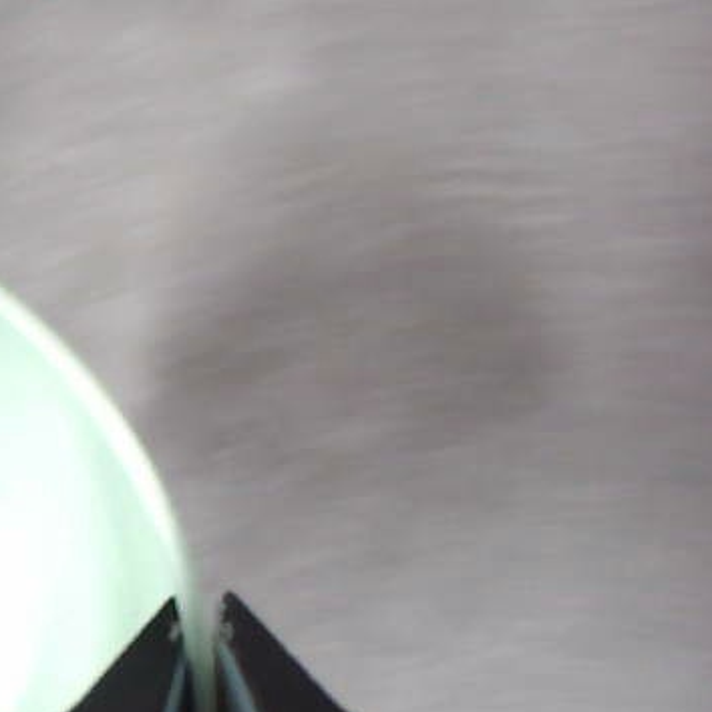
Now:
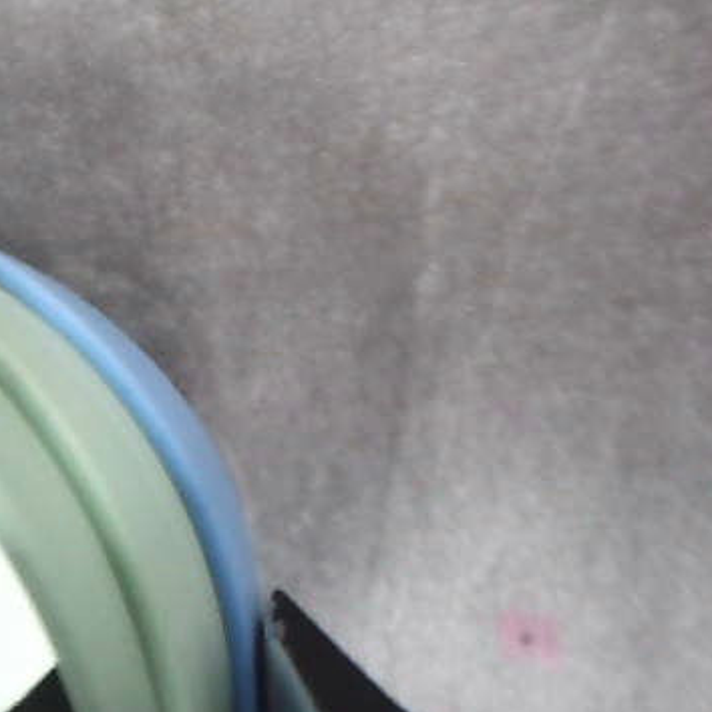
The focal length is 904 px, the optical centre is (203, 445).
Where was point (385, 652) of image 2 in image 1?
[652, 694]
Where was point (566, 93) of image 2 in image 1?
out of view
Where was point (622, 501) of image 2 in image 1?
out of view
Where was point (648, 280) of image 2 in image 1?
out of view
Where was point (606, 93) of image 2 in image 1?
out of view
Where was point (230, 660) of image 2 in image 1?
moved
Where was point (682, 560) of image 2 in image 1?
out of view
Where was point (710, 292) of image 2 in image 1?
out of view
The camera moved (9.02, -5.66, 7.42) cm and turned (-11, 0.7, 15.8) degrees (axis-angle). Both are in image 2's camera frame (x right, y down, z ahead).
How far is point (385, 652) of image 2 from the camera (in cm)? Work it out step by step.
Same point in image 1: (652, 694)
Lens distortion: small
Without the rotation = (652, 694) rotated by (11, -0.7, -15.8) degrees = (655, 391)
Shift in x = 655 − 385 = 270 px
Pixels from centre = 655 − 203 = 452 px
Depth = (focal length × move right − pixels from centre × move ahead) ÷ shift = (904 × 9.02 − 452 × 7.42) ÷ 270 = (8154.08 − 3353.84) ÷ 270 = 4800.24 ÷ 270 = 17.8 cm
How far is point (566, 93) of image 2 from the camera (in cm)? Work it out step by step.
Same point in image 1: out of view, so can't triangulate
Depth by eye ≈ 16.7 cm
